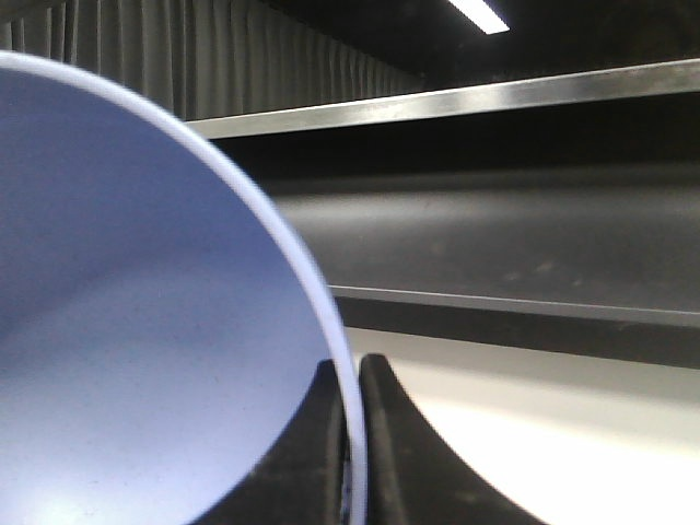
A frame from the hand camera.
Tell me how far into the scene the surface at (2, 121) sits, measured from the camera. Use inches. It's 4.6 in away.
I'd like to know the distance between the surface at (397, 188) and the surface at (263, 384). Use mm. The distance is about 215 mm.
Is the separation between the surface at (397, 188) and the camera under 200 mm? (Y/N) N.
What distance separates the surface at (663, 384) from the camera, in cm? It's 29.1 cm away.
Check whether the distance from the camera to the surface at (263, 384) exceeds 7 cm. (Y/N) Y.
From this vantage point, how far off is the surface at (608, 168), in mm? Depth: 277 mm.
